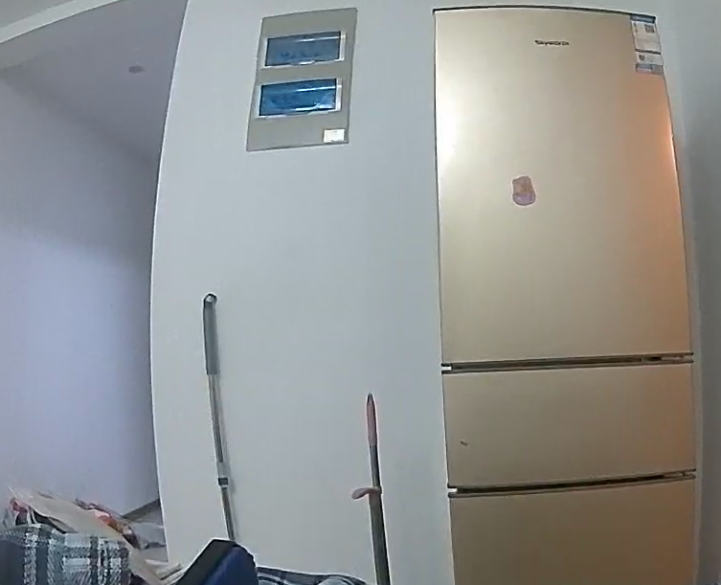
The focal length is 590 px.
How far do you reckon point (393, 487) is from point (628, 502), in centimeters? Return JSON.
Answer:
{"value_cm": 75}
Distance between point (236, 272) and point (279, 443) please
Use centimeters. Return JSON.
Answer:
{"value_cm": 53}
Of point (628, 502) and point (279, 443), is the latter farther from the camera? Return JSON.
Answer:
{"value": true}
